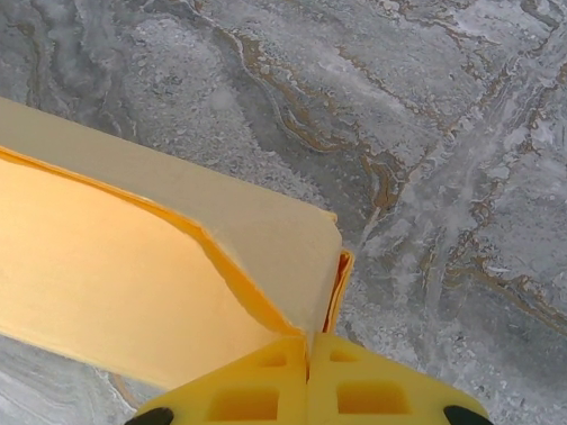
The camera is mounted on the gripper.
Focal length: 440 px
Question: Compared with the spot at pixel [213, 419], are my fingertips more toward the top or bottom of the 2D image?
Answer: top

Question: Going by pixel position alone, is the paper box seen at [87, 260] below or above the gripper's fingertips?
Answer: above

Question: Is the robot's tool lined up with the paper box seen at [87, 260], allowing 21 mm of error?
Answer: nope

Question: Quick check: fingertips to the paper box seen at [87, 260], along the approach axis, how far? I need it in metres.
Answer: 0.010

